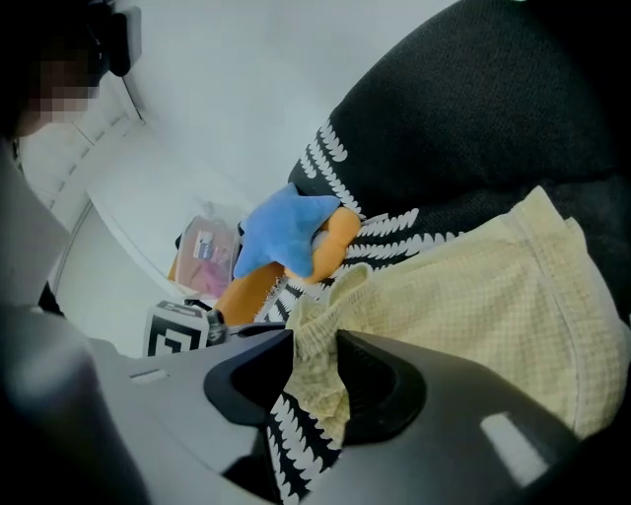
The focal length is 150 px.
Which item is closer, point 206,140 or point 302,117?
point 302,117

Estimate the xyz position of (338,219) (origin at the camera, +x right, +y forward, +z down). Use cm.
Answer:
(6.4, 39.3, -9.2)

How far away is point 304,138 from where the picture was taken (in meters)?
0.411

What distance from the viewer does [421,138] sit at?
0.564 feet

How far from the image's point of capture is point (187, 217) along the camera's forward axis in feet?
2.332

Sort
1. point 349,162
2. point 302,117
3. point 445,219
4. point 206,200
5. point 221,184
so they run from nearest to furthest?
point 445,219
point 349,162
point 302,117
point 206,200
point 221,184

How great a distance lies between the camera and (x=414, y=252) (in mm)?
200

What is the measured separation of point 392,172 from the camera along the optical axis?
24.8cm

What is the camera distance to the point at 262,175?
72.5cm

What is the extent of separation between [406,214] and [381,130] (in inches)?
6.42

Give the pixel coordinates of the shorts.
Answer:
(474, 306)

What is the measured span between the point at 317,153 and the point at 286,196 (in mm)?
149

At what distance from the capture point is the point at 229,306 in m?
0.461

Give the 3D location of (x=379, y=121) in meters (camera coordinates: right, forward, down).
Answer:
(0.114, 0.201, -0.235)

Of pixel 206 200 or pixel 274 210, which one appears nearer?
pixel 274 210

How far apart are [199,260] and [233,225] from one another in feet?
0.946

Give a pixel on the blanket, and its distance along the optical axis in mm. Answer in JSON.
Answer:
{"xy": [385, 232], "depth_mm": 281}

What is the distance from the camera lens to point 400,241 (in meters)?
0.236

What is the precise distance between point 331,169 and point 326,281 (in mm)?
282
